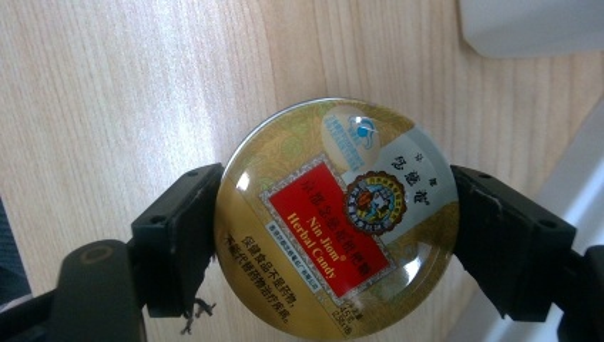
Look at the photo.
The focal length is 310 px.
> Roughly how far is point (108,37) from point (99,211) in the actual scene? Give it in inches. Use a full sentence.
The distance of point (108,37) from point (99,211) is about 2.7 inches.
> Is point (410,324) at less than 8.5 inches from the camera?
yes
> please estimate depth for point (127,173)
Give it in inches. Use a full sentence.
Point (127,173) lies at roughly 4.9 inches from the camera.
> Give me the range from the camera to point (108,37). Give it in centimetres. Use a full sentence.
Point (108,37) is at a depth of 11.6 centimetres.
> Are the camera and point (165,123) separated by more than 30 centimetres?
no
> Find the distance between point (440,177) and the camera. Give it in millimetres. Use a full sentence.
Measured from the camera, point (440,177) is 84 millimetres away.
